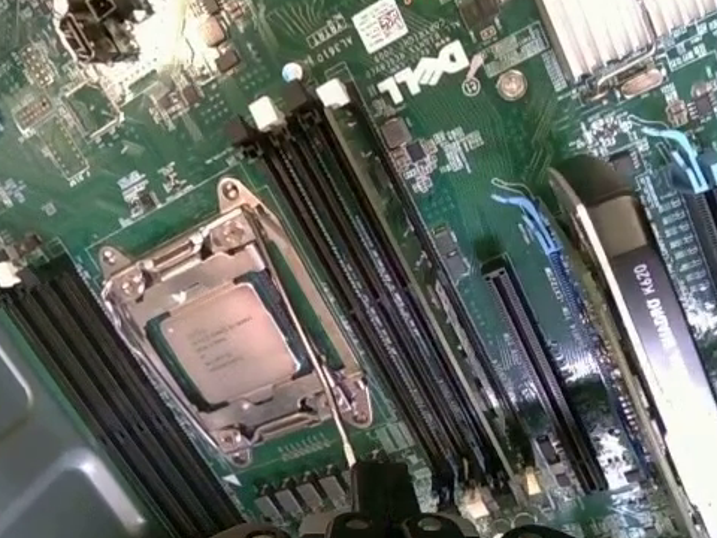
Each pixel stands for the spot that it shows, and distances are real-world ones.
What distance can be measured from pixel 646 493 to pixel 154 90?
0.724ft

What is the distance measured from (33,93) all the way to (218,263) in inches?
3.39

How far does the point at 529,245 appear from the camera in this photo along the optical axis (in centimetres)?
18.8

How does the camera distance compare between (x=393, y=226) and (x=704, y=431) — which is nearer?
(x=704, y=431)

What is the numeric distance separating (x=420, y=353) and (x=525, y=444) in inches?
2.06

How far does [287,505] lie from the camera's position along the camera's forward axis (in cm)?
23.6

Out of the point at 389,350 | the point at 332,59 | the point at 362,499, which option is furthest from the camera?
the point at 389,350

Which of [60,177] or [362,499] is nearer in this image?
[362,499]

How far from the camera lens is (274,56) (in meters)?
0.181

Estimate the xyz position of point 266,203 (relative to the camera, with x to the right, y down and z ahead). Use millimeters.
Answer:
(-31, -22, 197)

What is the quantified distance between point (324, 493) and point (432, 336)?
83mm

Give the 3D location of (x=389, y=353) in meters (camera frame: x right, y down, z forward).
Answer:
(0.011, 0.030, 0.205)

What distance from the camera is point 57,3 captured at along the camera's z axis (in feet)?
0.573

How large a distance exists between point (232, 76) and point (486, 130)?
8.0 centimetres

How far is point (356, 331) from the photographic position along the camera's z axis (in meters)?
0.203

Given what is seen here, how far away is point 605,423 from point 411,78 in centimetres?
13.4

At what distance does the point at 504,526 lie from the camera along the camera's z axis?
221mm

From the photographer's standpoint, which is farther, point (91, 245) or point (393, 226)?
point (91, 245)

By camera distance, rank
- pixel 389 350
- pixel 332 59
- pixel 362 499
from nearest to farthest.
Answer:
1. pixel 362 499
2. pixel 332 59
3. pixel 389 350

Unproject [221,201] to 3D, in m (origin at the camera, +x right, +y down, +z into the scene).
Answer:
(-0.046, -0.023, 0.198)

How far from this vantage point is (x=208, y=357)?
0.697ft

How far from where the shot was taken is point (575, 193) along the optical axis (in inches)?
4.79

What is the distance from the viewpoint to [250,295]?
0.201m
